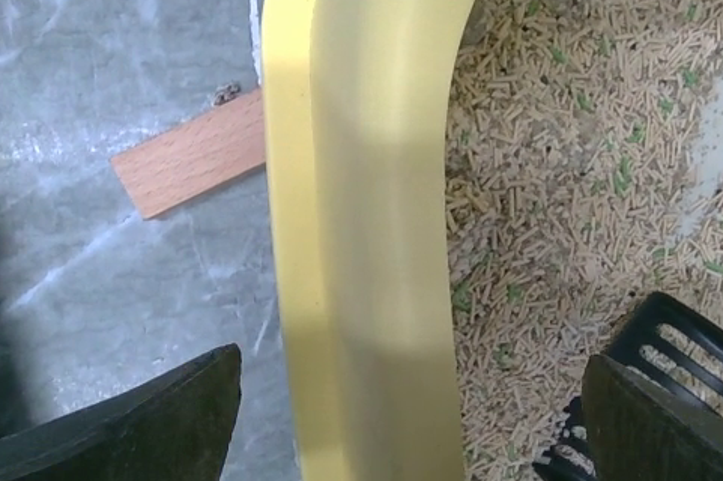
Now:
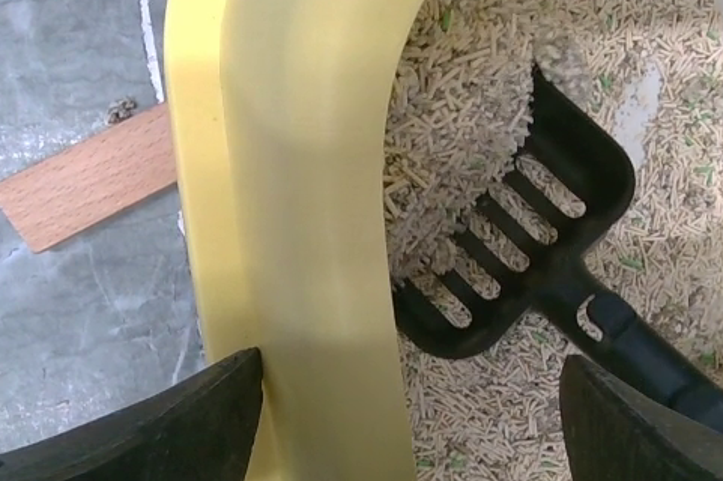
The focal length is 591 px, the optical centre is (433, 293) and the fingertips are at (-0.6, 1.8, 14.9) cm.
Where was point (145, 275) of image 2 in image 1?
[237, 247]
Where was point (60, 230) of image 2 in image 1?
[166, 200]
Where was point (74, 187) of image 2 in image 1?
[180, 161]
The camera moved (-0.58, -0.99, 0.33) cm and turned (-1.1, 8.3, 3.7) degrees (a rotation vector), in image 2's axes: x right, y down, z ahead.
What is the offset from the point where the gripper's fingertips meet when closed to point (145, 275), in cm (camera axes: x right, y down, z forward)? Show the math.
In image 1: (237, 247)
Lens distortion: small
With the camera's turn undone = (237, 247) rotated by (1.1, -8.3, -3.7) degrees = (133, 249)
Parallax in y = 249 - 275 = -26 px
Pixels from centre = 249 - 293 = -44 px
Depth = (focal length * move down - pixels from centre * move ahead) / parallax = (591 * (-0.99) - (-44) * 0.33) / (-26) = (-585.09 - (-14.52)) / (-26) = -570.57 / (-26) = 21.9 cm
Right of the camera = (x - centre x) * depth / focal length = (145 - 433) * 21.9 / 591 = -10.7 cm
Down from the camera = (y - centre y) * depth / focal length = (275 - 293) * 21.9 / 591 = -0.7 cm
Offset = (right, down, depth) - fingertips = (-10.7, -0.7, 21.9) - (-0.6, 1.8, 14.9) = (-10.1, -2.5, 7.0) cm
Would the fingertips close on that exact spot? no
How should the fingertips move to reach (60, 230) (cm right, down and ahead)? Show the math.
In image 1: (166, 200)
Lens distortion: small
With the camera's turn undone = (166, 200) rotated by (1.1, -8.3, -3.7) degrees = (47, 202)
Parallax in y = 202 - 230 = -28 px
Pixels from centre = 202 - 293 = -91 px
Depth = (focal length * move down - pixels from centre * move ahead) / parallax = (591 * (-0.99) - (-91) * 0.33) / (-28) = (-585.09 - (-30.03)) / (-28) = -555.06 / (-28) = 19.8 cm
Right of the camera ≈ -12.7 cm
Down from the camera ≈ -2.1 cm
Offset = (right, down, depth) - fingertips = (-12.7, -2.1, 19.8) - (-0.6, 1.8, 14.9) = (-12.1, -3.9, 4.9) cm
Would the fingertips close on that exact spot? no
